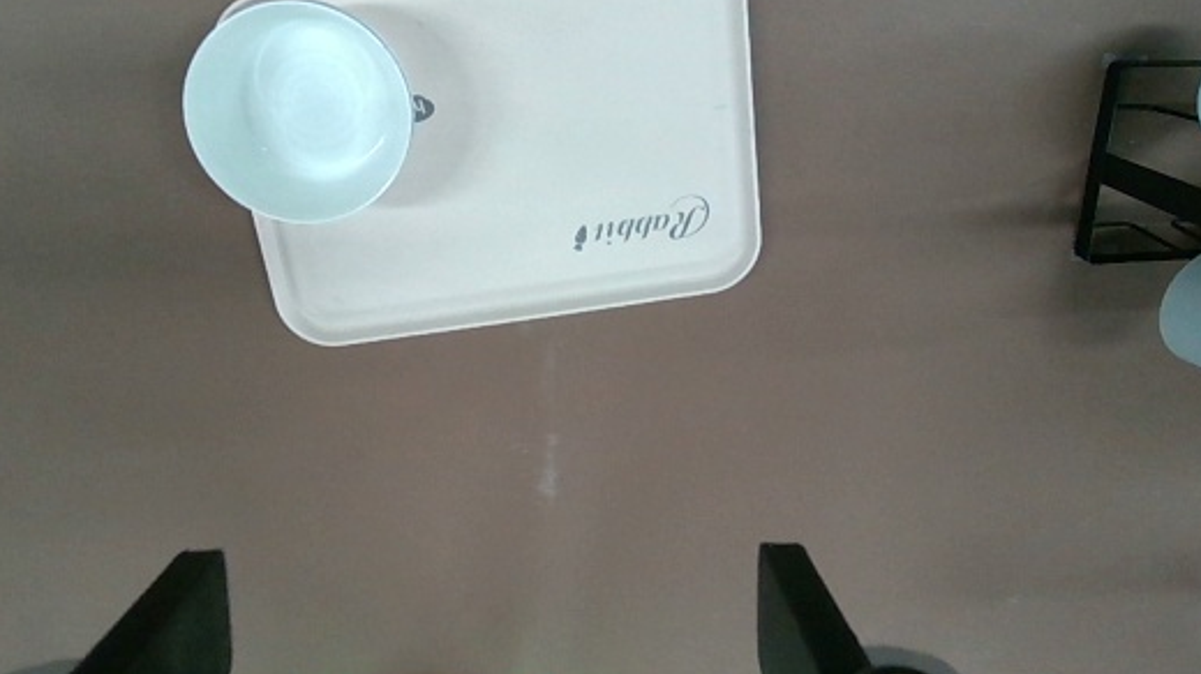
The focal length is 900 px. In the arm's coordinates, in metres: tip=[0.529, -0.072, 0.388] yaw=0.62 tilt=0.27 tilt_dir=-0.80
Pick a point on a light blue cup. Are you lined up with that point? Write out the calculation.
Light blue cup: pixel (299, 105)
Spot straight below the gripper: (508, 103)
Offset right in the picture ≈ -0.119 m
Offset up in the picture ≈ 0.006 m
Picture right, in the arm's axes = (cos(yaw), sin(yaw)) = (cos(0.62), sin(0.62)) = (0.814, 0.581)
Picture up, in the arm's axes = (-sin(yaw), cos(yaw)) = (-0.581, 0.814)
Move = offset right × picture right + offset up × picture up = -0.119 × (0.814, 0.581) + 0.006 × (-0.581, 0.814) = (-0.100, -0.064) m
Goal = tip + move = (0.529, -0.072) + (-0.100, -0.064) = (0.429, -0.136) m
Length of the move = √((-0.100)² + (-0.064)²) = 0.119 m
Lined up (within 0.02 m)? 0.119 ≥ 0.02, so no
